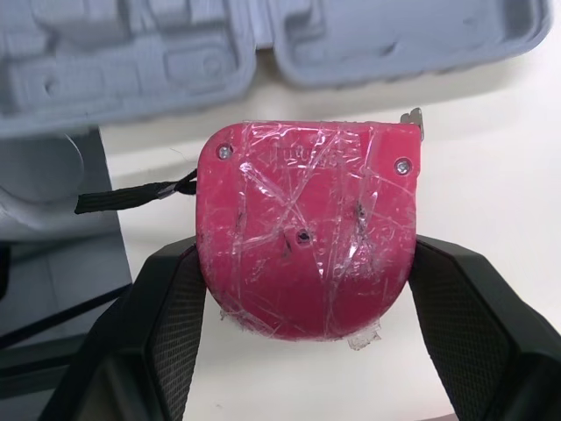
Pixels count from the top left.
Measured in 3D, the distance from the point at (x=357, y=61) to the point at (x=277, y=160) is 3 inches.
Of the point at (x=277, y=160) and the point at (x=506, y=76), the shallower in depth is the point at (x=277, y=160).
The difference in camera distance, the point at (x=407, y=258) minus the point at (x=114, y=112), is -2 inches.
